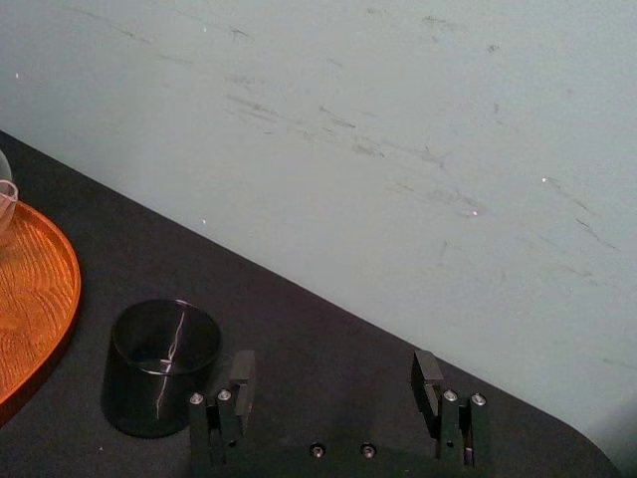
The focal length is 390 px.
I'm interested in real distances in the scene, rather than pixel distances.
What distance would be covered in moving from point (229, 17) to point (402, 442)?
0.404m

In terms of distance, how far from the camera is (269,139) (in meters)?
0.397

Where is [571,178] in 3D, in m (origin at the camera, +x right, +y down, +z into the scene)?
(0.209, -0.055, 0.324)

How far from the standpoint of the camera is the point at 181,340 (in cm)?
27.7

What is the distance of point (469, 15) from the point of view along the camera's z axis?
309 millimetres

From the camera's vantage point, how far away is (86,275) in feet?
1.112

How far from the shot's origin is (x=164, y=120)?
428 millimetres

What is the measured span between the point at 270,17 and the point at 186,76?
108 millimetres

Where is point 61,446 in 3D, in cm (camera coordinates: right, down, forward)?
(-14.6, 11.3, 21.8)

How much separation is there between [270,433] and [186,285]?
16.8cm

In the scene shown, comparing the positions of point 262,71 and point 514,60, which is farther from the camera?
point 262,71

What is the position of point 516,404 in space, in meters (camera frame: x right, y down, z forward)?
(0.194, 0.159, 0.387)

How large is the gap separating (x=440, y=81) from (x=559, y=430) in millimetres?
348

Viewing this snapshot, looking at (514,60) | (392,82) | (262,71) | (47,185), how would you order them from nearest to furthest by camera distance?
(514,60) → (392,82) → (262,71) → (47,185)

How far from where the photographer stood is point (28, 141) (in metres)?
0.504

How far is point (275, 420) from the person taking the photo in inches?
11.02

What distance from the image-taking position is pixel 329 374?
13.29 inches

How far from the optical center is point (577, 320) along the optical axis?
0.360 metres

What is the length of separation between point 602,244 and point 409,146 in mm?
185

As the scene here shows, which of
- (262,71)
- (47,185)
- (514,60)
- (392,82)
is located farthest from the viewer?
(47,185)

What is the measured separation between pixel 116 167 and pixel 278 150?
8.46 inches

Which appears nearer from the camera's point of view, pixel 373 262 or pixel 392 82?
pixel 392 82
